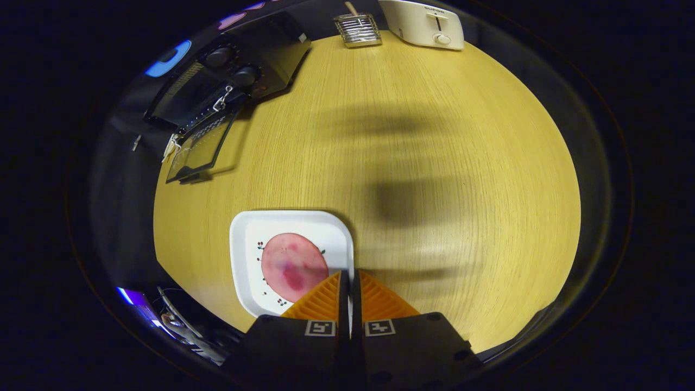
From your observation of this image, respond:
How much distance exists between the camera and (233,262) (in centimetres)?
16.4

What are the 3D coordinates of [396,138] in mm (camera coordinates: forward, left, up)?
(171, -47, 72)

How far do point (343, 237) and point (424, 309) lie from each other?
0.119 meters

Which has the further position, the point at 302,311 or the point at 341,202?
the point at 341,202

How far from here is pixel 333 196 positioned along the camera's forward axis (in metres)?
0.172

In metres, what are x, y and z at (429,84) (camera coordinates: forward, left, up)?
(0.178, -0.110, 0.186)

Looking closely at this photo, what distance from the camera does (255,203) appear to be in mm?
192

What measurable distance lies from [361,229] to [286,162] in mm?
125

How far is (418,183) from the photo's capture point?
0.512 feet

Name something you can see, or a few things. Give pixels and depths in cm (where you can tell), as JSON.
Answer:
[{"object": "small wire rack", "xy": [357, 28]}, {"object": "cream pop-up toaster", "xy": [423, 21]}, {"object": "white square plate", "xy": [244, 244], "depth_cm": 18.0}, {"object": "wooden table", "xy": [434, 163], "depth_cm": 15.6}]

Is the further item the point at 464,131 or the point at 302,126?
the point at 302,126

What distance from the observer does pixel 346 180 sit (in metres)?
0.173

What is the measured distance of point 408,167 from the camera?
0.530 ft

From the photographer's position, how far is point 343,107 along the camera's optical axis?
0.639 feet

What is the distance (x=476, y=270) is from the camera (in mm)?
122

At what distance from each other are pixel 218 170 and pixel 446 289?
14.50 inches

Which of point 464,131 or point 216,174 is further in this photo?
point 216,174

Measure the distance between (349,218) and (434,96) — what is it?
206 millimetres
